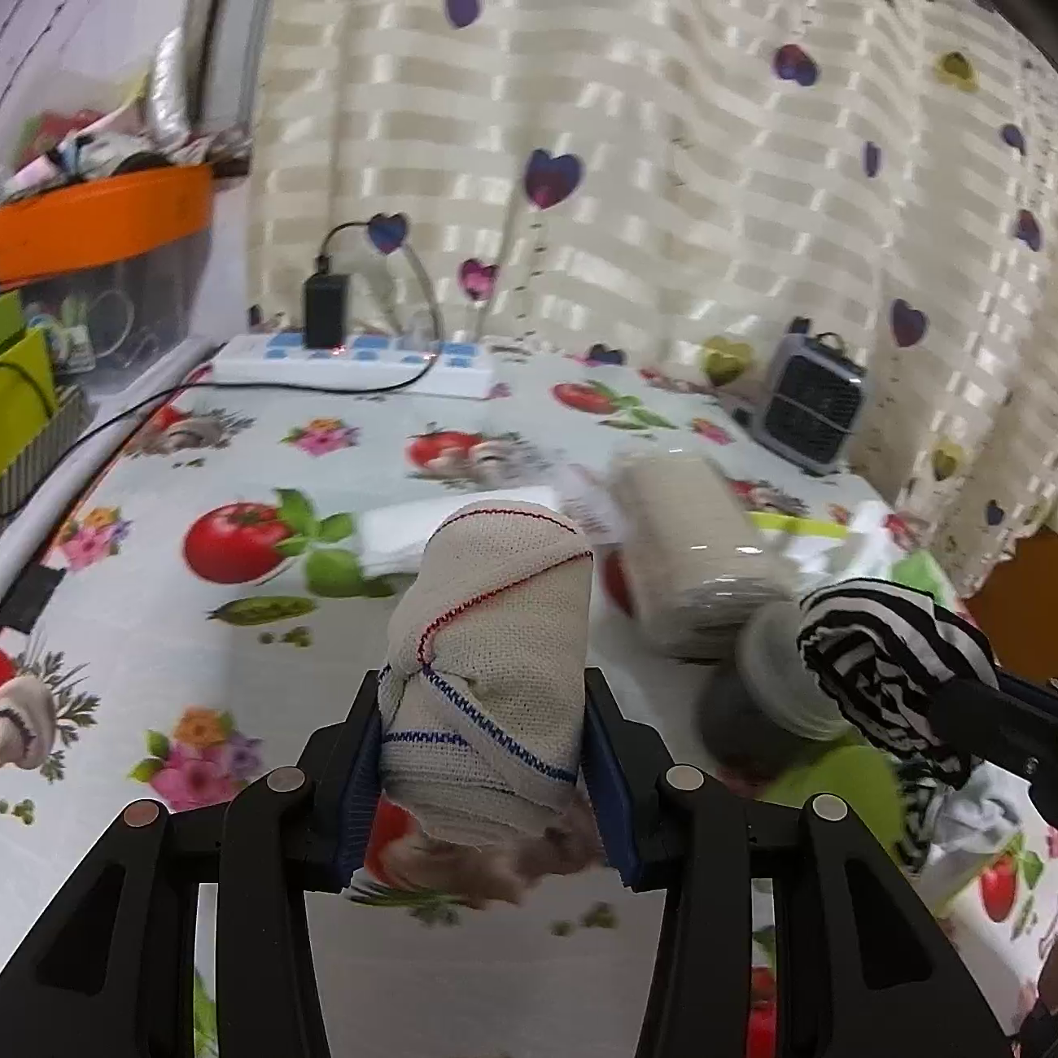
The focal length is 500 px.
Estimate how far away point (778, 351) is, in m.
0.430
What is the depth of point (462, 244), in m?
0.453
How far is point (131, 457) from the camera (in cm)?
30.5
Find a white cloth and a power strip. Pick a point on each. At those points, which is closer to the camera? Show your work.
White cloth: at (483, 677), depth ≈ 9.3 cm
Power strip: at (369, 361), depth ≈ 40.9 cm
Compare the depths: 9.3 < 40.9
Closer to the camera: white cloth
